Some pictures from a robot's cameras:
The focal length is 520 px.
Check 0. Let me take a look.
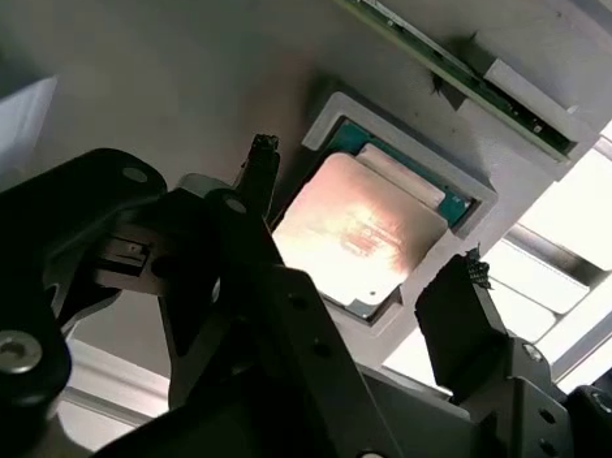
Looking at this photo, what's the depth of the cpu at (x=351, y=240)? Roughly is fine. approximately 16cm
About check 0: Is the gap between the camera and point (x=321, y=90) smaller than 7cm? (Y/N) N
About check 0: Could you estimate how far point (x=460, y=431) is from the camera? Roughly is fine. approximately 8cm
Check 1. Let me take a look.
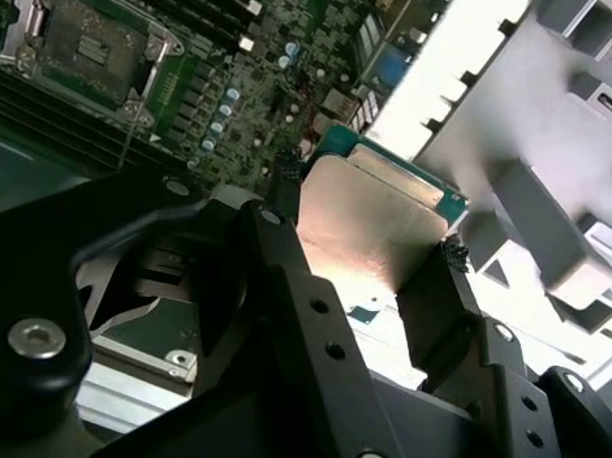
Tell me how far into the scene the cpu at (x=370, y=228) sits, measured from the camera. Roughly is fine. approximately 14cm
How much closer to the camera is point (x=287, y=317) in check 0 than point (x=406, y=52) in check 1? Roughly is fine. 15cm
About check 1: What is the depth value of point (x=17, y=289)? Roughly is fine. approximately 7cm
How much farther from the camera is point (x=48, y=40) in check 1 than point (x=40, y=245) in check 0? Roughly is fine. 26cm
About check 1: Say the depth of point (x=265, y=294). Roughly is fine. approximately 9cm
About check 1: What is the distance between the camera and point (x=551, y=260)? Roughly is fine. approximately 29cm
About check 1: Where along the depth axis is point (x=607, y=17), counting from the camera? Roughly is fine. approximately 31cm
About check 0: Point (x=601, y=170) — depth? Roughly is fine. approximately 16cm
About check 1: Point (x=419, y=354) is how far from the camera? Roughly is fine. approximately 13cm
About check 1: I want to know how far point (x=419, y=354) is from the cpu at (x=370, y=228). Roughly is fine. approximately 4cm
